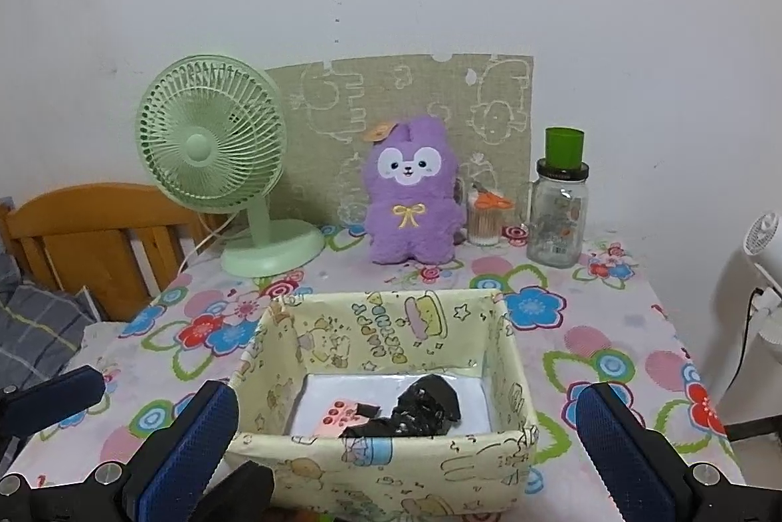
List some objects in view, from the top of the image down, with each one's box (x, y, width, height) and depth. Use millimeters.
1. green desk fan: [136, 55, 188, 223]; 432 mm
2. purple plush toy: [363, 116, 103, 149]; 563 mm
3. green plastic cup: [545, 127, 40, 44]; 477 mm
4. glass jar: [526, 160, 63, 109]; 510 mm
5. pink card: [313, 399, 56, 38]; 330 mm

